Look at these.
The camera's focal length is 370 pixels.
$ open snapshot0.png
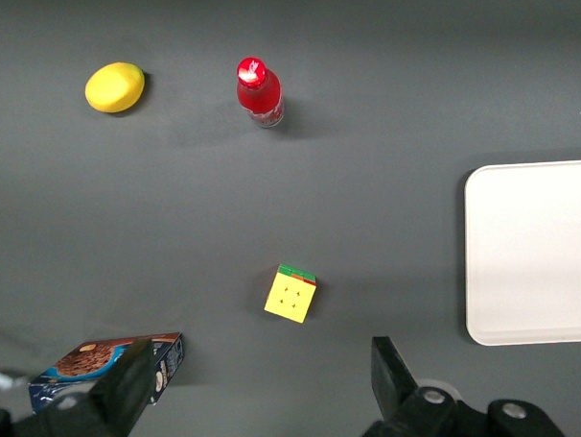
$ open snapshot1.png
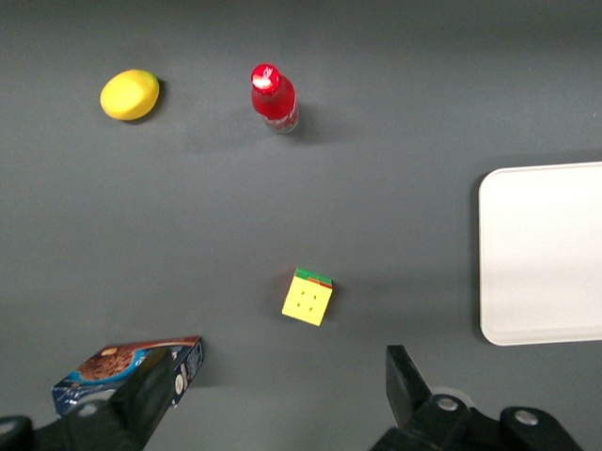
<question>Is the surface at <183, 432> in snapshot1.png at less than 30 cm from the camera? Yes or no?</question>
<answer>no</answer>
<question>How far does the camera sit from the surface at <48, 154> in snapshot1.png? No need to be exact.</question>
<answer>Maybe 54 cm.</answer>
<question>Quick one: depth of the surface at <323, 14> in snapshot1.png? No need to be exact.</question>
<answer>51 cm, roughly.</answer>
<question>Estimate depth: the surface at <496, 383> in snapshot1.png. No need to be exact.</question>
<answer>I'd say 58 cm.</answer>
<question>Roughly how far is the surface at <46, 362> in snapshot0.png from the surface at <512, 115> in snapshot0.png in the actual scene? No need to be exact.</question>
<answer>approx 78 cm</answer>
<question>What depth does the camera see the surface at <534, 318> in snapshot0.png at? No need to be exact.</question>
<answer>About 56 cm from the camera.</answer>
